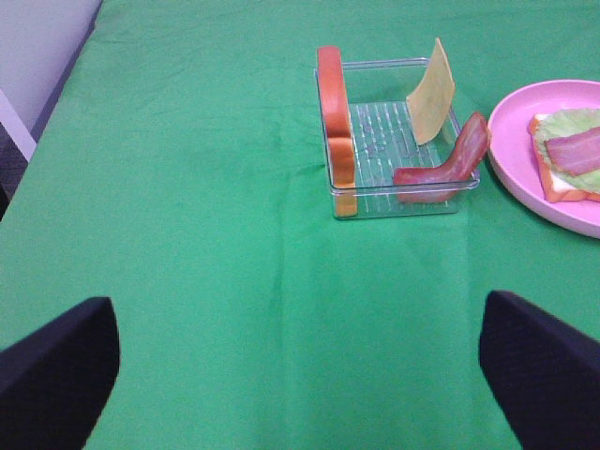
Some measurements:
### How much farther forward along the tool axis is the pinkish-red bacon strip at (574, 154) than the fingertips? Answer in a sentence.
Depth-wise, along the approach, the pinkish-red bacon strip at (574, 154) lies in front of the fingers by 328 millimetres.

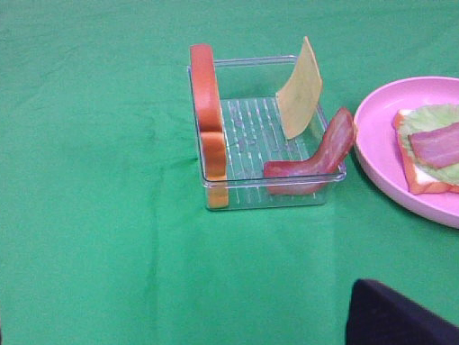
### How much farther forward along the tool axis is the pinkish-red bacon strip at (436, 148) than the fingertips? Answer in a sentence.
Depth-wise, along the approach, the pinkish-red bacon strip at (436, 148) lies in front of the fingers by 328 millimetres.

